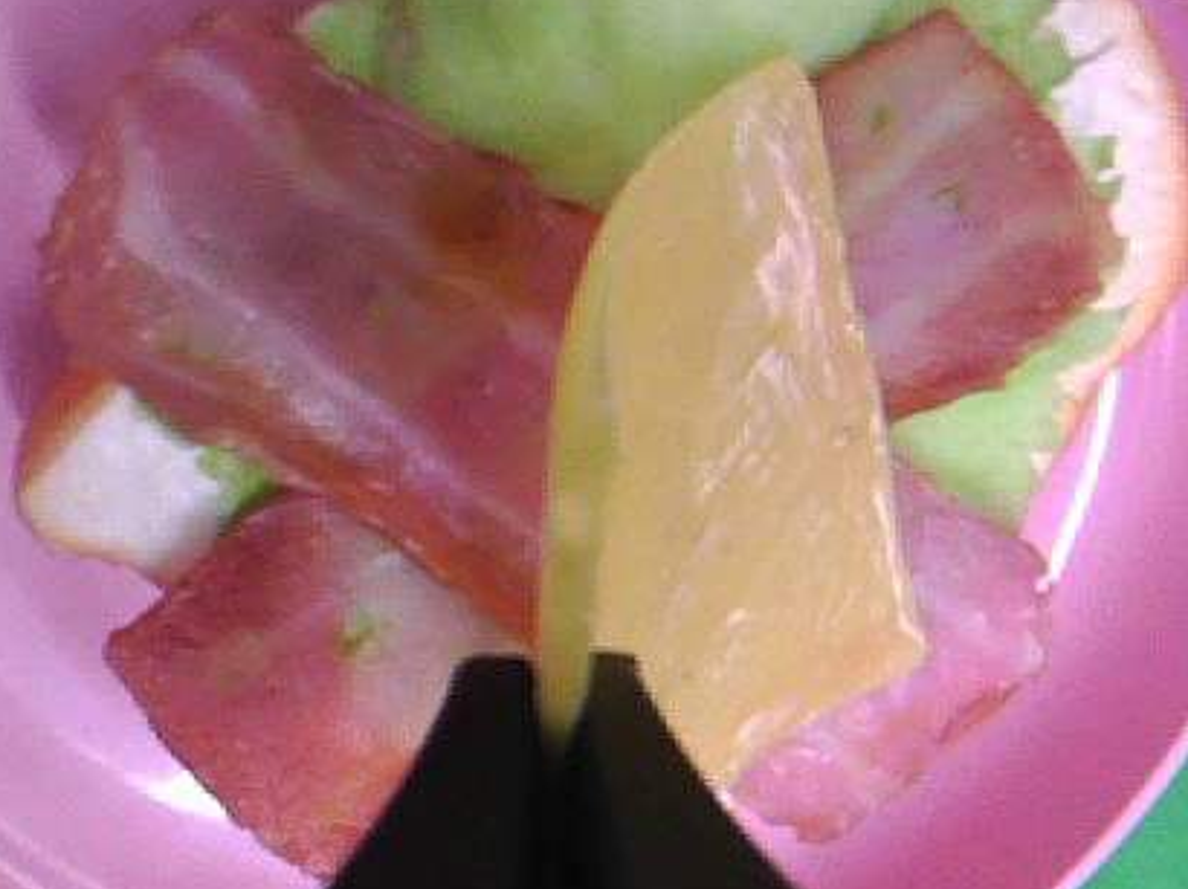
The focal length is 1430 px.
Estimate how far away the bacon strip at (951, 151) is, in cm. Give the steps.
Real size ≈ 4.4 cm
Edges: (915, 25), (1013, 367)
Apparent size = √((1013 - 915)² + (367 - 25)²) = 356 px
Distance = focal length × real size / apparent size = 1430 × 4.4 / 356 = 17.7 cm
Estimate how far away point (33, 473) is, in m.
0.16
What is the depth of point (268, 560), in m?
0.17
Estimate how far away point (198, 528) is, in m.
0.17
